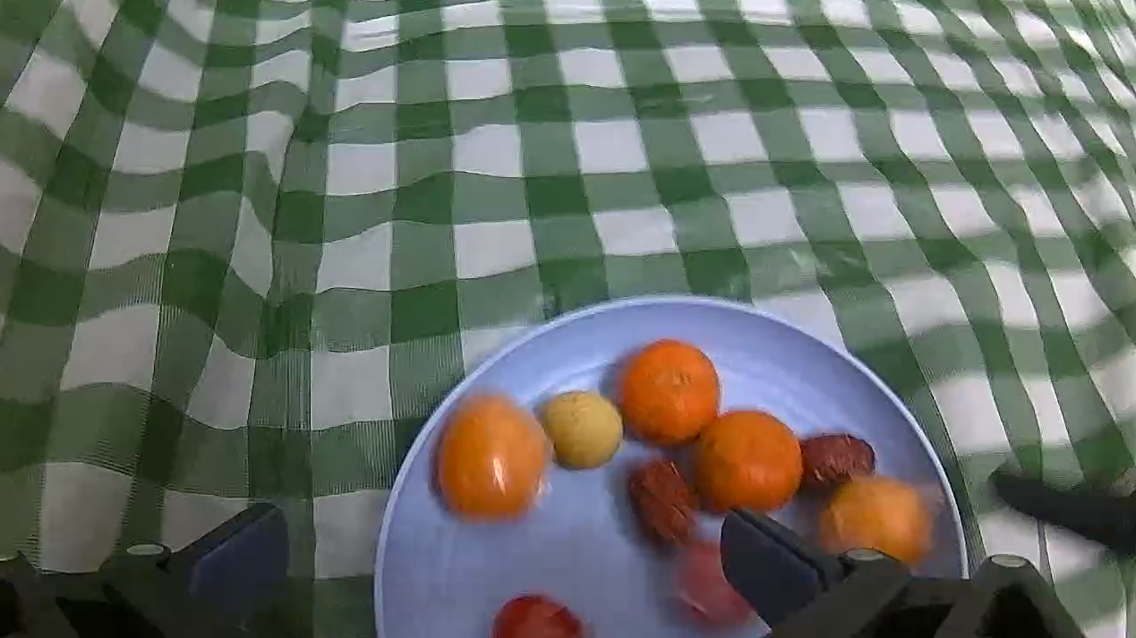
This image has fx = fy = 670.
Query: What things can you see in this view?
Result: A checked cloth, a plate, orange, yellow and red fruits, wrinkled dark red dates, and dark gripper fingers.
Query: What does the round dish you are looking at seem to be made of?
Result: It seems to be made of plastic.
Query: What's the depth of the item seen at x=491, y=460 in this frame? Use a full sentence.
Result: The item seen at x=491, y=460 has a depth from the camera of 20.6 cm.
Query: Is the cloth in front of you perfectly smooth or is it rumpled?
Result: It is rumpled, with wavy folds, especially on the left.
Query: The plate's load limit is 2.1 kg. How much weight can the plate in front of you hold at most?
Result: The plate can hold at most 2.1 kg.
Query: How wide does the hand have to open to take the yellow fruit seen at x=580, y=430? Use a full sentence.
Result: Width-wise, the yellow fruit seen at x=580, y=430 comes in at 2.5 cm.
